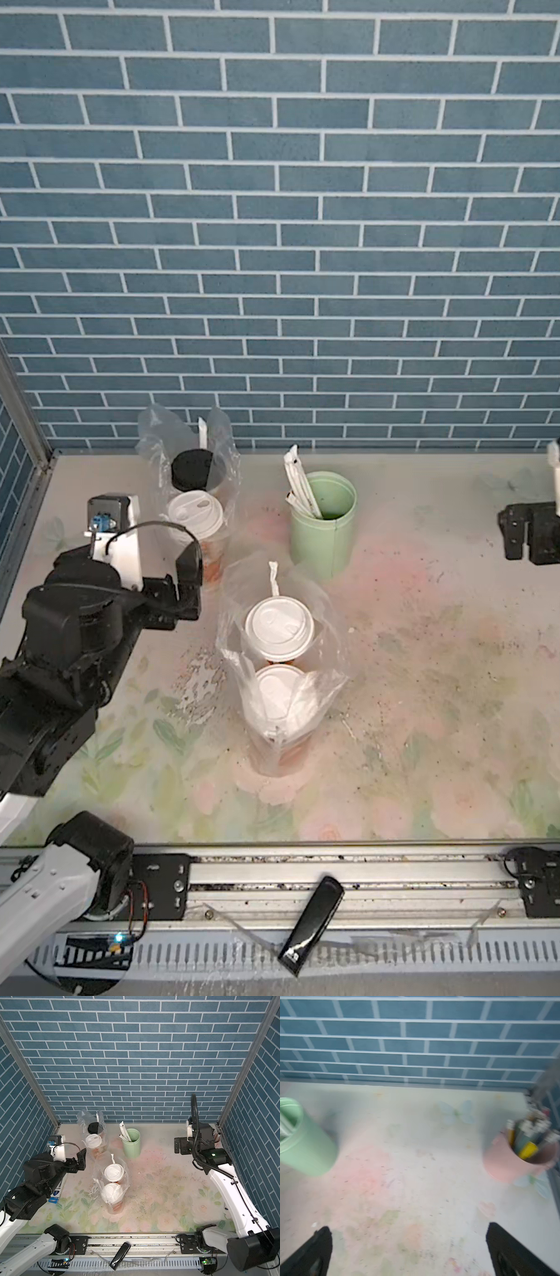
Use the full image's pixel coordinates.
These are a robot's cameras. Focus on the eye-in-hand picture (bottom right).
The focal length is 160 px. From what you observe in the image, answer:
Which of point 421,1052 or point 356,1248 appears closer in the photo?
point 356,1248

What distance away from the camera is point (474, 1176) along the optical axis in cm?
40.8

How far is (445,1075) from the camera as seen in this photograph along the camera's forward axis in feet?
1.685

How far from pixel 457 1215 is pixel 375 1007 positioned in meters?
0.499

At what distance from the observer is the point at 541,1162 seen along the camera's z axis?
32.3cm

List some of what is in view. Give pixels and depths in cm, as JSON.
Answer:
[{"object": "pink pen cup", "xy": [519, 1163], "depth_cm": 31.6}]

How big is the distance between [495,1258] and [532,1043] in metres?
0.488

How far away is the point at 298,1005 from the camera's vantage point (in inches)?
14.90

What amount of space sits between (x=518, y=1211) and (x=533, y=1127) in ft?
0.703

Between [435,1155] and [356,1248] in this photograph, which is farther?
[435,1155]

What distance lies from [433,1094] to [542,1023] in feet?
0.956

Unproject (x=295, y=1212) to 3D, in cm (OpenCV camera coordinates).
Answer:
(-29.6, 16.9, 34.0)

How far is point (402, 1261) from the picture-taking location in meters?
0.314

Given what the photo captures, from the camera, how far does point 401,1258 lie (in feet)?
1.040

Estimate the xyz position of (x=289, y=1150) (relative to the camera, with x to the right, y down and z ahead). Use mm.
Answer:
(-251, 27, 279)

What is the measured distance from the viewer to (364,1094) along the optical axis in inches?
20.42

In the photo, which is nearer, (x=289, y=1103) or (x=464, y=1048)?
(x=289, y=1103)

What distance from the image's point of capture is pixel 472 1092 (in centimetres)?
54.8
